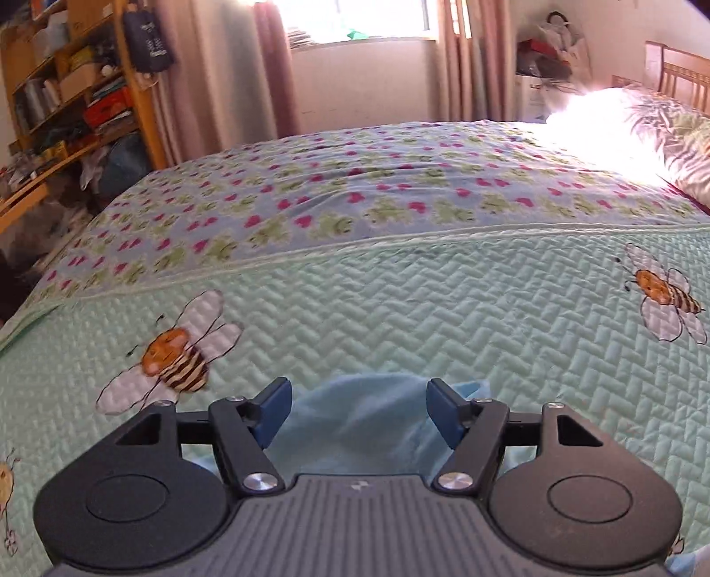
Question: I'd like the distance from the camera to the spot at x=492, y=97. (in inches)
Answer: ~56.9 inches.

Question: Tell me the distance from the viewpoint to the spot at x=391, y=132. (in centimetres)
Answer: ~65.9 centimetres.

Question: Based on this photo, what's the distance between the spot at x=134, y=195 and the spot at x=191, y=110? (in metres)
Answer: ~0.703 metres.

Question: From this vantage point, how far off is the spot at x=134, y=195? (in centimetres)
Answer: ~56.0 centimetres.

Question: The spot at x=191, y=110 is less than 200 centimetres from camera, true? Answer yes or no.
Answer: Yes.

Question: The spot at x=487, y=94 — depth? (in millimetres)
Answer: ~1471 millimetres.

